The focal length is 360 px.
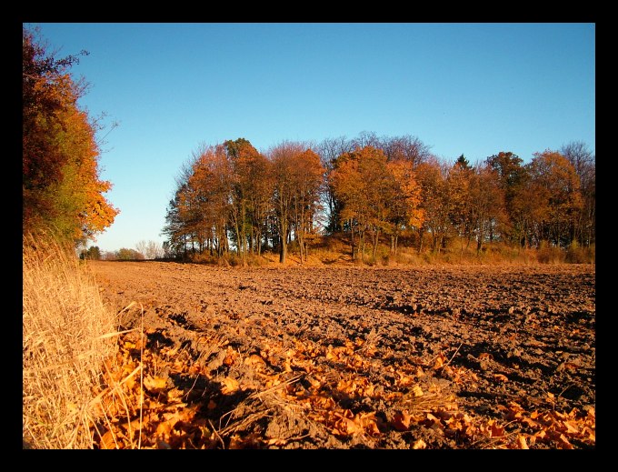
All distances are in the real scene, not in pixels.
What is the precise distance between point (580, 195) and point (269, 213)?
34892mm

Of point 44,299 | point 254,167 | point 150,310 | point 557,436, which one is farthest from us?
point 254,167

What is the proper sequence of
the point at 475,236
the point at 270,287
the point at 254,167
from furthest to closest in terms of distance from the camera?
the point at 475,236
the point at 254,167
the point at 270,287

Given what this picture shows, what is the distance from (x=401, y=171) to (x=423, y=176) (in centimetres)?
394

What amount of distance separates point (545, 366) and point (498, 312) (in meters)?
4.36

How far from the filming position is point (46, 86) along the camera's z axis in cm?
1230

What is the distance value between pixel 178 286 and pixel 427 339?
13.1 m

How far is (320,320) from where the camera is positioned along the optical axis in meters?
8.55

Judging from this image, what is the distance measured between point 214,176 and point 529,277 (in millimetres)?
28873

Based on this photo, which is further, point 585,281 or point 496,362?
point 585,281

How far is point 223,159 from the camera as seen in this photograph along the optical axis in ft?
126

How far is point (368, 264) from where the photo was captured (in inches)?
1390

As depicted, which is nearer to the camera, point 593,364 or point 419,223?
point 593,364

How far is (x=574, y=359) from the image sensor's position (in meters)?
5.55

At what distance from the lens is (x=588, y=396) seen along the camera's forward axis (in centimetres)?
432

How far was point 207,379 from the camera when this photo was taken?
14.4 feet

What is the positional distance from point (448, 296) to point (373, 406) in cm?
988

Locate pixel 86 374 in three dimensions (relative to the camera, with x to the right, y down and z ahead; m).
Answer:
(-2.30, 1.43, 3.77)

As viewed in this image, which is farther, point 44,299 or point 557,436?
point 44,299

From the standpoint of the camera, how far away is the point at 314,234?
4053cm

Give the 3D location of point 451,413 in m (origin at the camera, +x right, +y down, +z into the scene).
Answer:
(1.45, 1.81, 3.72)

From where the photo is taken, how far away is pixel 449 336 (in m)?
7.07

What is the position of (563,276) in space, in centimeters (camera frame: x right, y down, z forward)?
(1373, 220, 1961)
